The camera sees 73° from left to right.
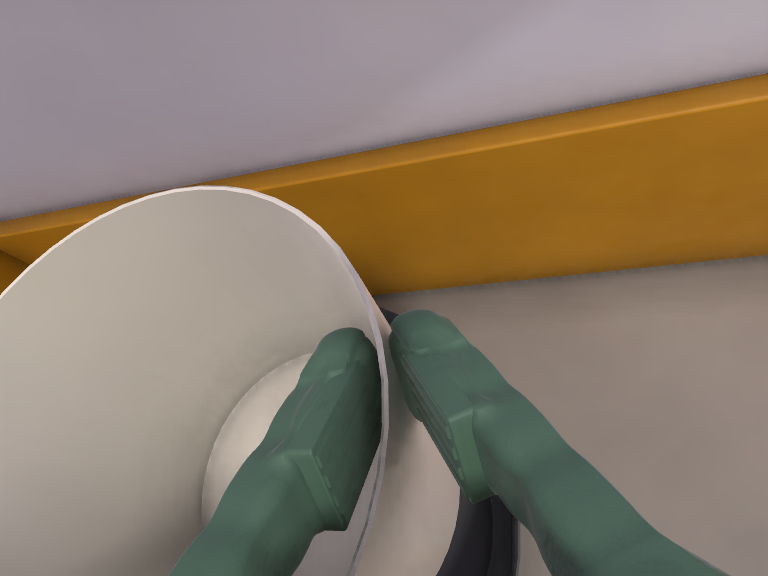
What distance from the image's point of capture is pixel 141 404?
8.75 inches

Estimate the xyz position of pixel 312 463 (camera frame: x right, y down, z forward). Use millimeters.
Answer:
(-13, 33, 96)

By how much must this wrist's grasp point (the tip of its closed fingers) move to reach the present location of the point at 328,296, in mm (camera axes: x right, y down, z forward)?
(-24, -17, 70)

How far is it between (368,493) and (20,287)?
0.516 ft

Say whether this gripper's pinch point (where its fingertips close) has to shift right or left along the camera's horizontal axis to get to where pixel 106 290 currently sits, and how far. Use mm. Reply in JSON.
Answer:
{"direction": "left", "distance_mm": 103}

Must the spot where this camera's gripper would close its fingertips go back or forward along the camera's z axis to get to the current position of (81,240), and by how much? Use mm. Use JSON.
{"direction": "forward", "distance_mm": 37}

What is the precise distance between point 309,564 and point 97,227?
163 millimetres

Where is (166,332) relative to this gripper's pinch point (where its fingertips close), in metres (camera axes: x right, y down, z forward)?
(-0.093, -0.001, 0.082)

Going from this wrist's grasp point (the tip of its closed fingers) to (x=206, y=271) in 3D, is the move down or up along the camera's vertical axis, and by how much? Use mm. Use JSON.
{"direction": "up", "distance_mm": 27}

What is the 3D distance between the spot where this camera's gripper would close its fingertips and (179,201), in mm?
88

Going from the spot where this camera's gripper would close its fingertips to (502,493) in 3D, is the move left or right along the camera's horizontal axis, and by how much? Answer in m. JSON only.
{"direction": "right", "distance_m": 0.019}

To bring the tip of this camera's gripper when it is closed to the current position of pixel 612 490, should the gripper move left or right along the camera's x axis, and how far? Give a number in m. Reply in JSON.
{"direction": "right", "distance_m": 0.029}

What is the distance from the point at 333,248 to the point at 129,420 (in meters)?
0.144

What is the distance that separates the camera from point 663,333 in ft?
1.184

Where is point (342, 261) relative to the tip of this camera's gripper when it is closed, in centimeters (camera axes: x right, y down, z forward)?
(-1.2, -2.7, -0.5)

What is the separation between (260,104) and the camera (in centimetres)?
26.9

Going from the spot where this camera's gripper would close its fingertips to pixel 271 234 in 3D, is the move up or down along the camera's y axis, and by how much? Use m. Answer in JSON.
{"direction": "up", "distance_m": 0.038}

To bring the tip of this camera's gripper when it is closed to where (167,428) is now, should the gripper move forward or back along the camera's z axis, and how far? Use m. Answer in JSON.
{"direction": "forward", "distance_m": 0.102}

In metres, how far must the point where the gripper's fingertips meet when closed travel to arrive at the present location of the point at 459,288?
0.298

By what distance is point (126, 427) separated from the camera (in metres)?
0.217
